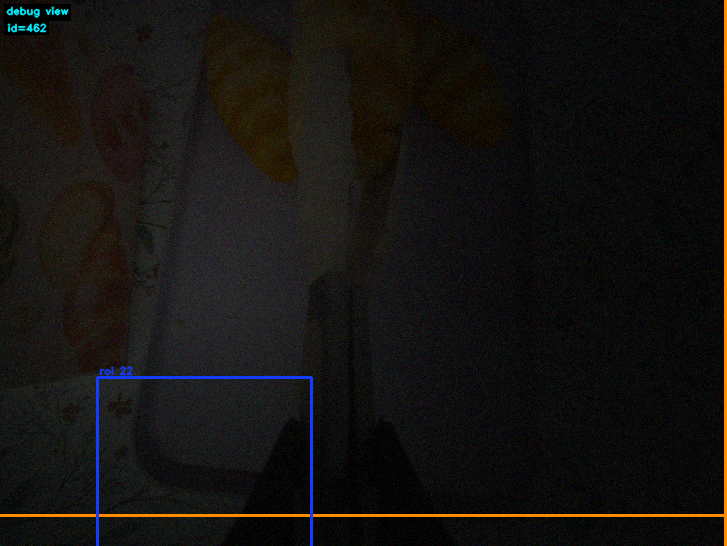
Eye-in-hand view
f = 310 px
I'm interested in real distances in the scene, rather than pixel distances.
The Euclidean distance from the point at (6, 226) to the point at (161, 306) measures 100 millimeters.
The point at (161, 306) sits 210 millimeters from the camera.
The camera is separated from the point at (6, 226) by 119 millimeters.
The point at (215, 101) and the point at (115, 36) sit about 140 millimeters from each other.
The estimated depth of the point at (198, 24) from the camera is 257 millimeters.
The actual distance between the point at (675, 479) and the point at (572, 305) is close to 124 millimeters.
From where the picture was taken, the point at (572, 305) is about 242 millimeters away.
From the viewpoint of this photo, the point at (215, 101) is 214 millimeters away.
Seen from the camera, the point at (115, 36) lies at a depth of 250 millimeters.
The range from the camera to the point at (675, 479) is 229 millimeters.
